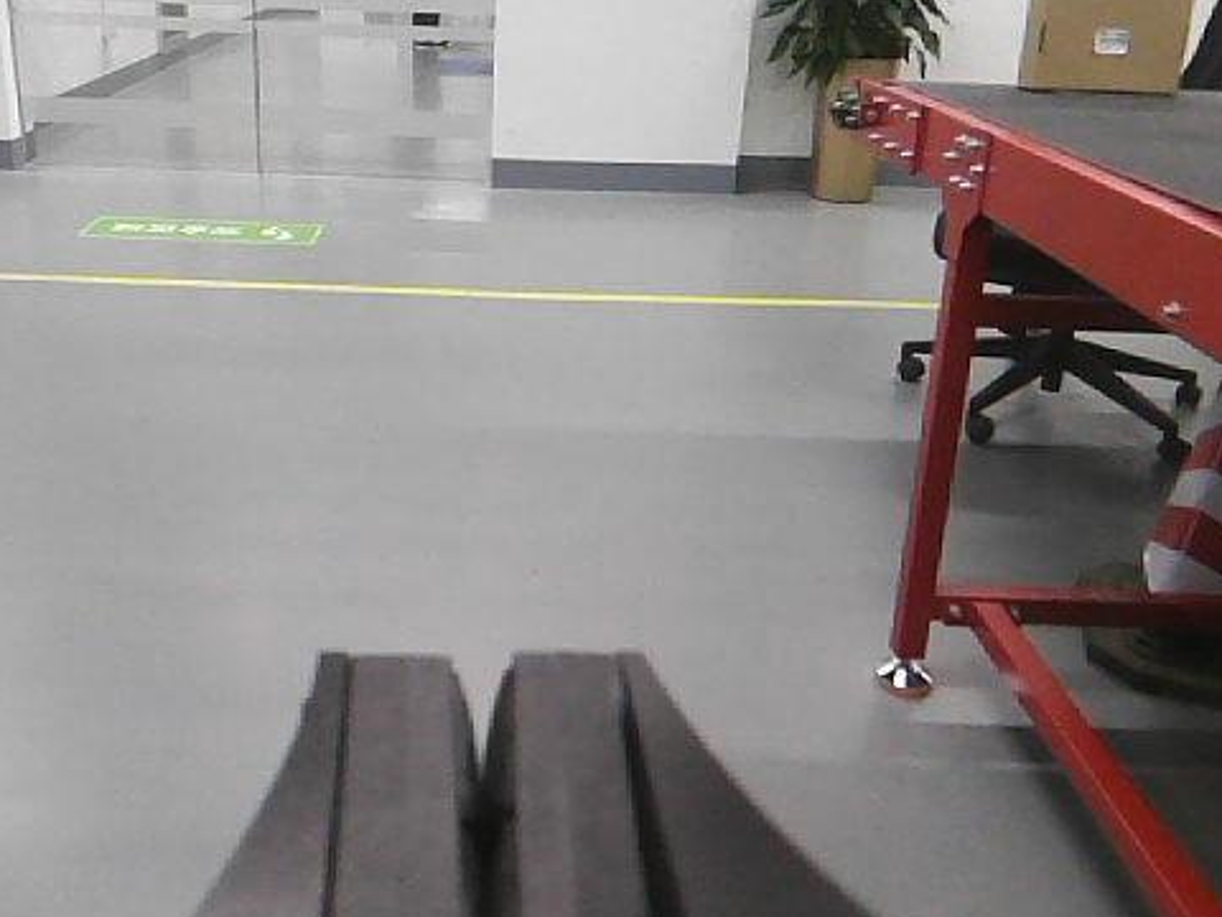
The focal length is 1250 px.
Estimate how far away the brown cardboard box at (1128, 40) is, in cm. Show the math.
True span ≈ 23.4 cm
Endpoints: (1026, 35), (1186, 43)
Span in the image = √((1186 - 1026)² + (43 - 35)²) = 160 px
Depth = focal length × true span / span in the image = 1250 × 23.4 / 160 = 182.8 cm
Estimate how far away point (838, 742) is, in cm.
166.7
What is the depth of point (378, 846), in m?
0.090
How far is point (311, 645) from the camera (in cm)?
182.3
